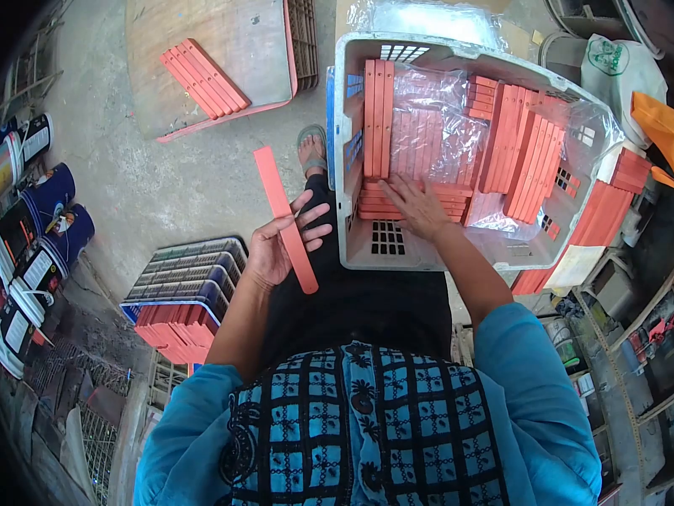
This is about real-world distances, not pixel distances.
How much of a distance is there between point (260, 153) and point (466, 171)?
0.402 metres

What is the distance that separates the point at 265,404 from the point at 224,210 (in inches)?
38.62

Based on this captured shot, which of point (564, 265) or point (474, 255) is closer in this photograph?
point (474, 255)

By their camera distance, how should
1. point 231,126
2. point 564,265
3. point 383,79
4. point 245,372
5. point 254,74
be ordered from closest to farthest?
point 245,372 → point 383,79 → point 254,74 → point 564,265 → point 231,126

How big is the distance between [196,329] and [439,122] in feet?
3.005

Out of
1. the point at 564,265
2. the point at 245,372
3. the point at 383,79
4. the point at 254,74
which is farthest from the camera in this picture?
the point at 564,265

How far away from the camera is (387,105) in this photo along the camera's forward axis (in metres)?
0.386

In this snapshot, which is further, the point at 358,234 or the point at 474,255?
the point at 358,234

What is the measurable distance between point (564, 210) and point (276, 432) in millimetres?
628

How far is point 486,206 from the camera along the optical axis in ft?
1.603

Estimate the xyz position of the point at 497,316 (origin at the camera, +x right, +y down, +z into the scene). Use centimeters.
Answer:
(18.2, 7.3, 24.9)

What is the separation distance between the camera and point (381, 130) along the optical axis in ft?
1.368

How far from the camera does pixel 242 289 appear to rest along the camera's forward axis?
338 millimetres

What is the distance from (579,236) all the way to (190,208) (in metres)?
1.436

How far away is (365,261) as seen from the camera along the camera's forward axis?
0.481 meters

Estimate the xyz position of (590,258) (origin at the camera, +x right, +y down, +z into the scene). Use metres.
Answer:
(0.908, 0.014, 0.592)

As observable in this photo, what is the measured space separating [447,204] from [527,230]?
0.219 m

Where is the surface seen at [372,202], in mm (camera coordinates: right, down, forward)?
(71, -103, 520)

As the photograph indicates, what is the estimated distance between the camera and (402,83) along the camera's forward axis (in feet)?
1.284

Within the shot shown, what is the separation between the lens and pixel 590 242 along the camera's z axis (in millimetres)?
522

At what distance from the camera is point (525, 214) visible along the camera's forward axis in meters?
0.435

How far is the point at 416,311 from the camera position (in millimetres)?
449

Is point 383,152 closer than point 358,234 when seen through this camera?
Yes
